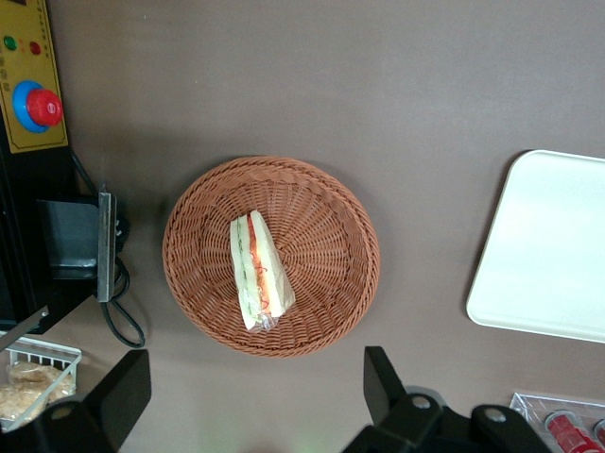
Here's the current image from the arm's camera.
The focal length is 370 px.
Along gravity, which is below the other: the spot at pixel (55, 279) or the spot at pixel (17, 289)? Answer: the spot at pixel (55, 279)
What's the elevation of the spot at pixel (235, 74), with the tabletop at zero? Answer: approximately 0.0 cm
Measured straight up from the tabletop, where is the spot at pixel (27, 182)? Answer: approximately 9.9 cm
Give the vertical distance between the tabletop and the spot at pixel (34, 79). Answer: approximately 6.3 cm
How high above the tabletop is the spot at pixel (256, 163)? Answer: approximately 4.9 cm
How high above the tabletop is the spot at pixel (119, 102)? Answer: approximately 0.0 cm
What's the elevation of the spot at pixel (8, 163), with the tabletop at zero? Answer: approximately 12.1 cm
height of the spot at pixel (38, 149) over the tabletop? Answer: approximately 7.2 cm
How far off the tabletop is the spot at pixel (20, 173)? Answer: approximately 10.8 cm
